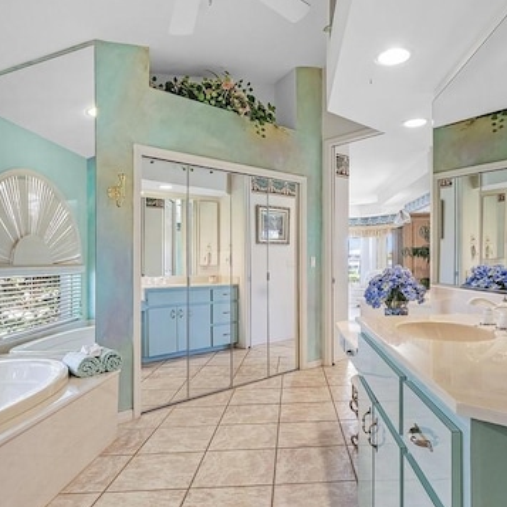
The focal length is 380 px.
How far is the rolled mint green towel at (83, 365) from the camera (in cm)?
246.9
